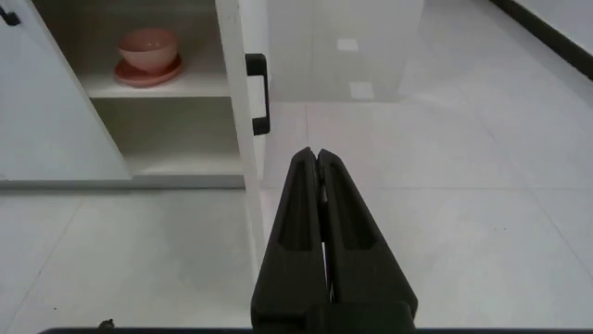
The distance from the camera to the pink bowl at pixel (146, 46) is 30.7 in.
Side to side, the width of the pink bowl at pixel (146, 46) is about 5.2 in.
